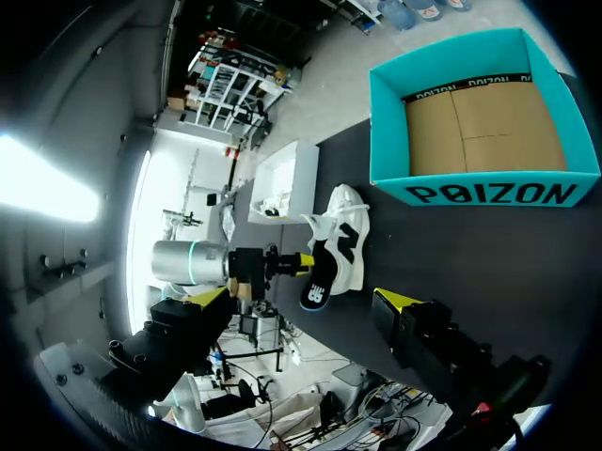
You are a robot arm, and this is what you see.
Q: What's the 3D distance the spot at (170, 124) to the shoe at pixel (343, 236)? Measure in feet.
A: Looks like 18.1ft.
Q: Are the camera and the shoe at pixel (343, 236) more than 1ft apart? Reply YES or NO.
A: YES.
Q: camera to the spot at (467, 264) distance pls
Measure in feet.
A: The spot at (467, 264) sits about 0.9ft away.
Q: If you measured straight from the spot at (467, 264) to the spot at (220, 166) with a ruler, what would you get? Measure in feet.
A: Just about 17.5ft.
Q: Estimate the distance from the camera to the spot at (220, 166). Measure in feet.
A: The spot at (220, 166) sits about 15.6ft away.
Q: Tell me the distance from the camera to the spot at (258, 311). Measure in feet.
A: Close to 6.9ft.
